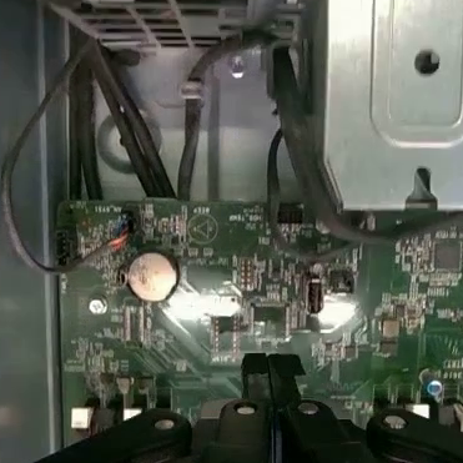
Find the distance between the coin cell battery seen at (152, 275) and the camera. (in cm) 20.3 cm.
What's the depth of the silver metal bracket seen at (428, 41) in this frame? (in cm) 12.0 cm.
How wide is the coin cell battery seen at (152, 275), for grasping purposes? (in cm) 2.1 cm.
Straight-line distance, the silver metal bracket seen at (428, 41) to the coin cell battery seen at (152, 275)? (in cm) 13.7 cm.
